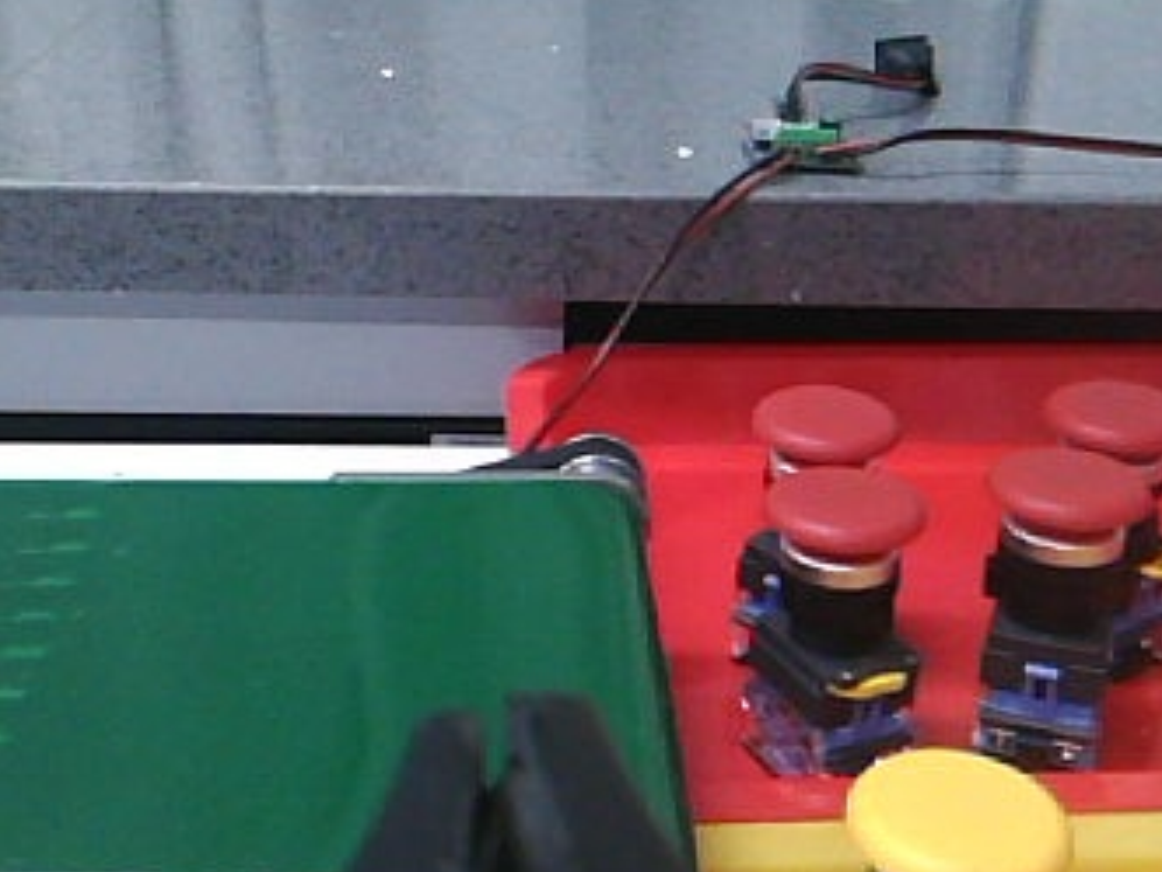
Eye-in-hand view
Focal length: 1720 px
(1) Looking at the picture, what's the actual width of the red button near (827, 513), in cm?
Solution: About 3.5 cm.
(2) Camera-to-red button near (827, 513) range, in cm?
Solution: About 40.0 cm.
